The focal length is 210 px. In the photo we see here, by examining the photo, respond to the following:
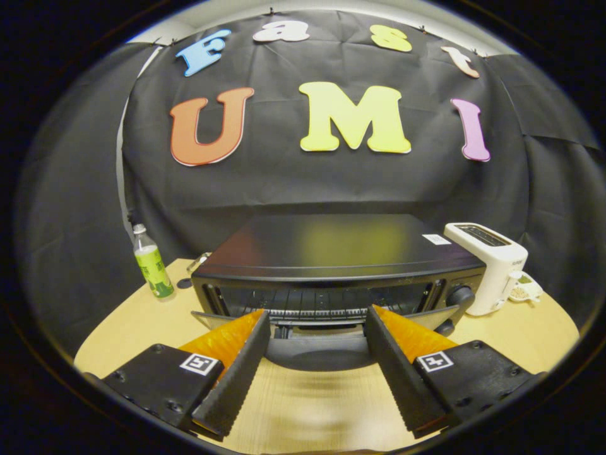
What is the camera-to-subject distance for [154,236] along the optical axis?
61.6 centimetres

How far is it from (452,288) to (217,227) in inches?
23.91

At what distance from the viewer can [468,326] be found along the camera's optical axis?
25.3cm

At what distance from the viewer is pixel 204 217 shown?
1.940 feet

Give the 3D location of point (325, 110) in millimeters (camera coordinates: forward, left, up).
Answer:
(542, -62, 418)

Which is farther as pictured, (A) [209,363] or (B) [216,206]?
(B) [216,206]

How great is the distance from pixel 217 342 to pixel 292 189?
51.6 centimetres

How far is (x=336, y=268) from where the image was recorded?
18.8 cm

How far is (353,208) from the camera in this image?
1.861 ft

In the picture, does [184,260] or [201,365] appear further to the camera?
[184,260]

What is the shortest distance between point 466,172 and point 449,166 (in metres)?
0.08

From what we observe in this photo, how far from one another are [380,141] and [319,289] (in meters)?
0.56

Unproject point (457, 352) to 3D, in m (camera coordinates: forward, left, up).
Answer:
(0.056, -0.069, -0.064)

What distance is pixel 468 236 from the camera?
31.3cm

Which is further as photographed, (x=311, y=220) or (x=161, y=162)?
(x=161, y=162)

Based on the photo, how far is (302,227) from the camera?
1.039 ft

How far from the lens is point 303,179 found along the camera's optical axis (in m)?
0.57
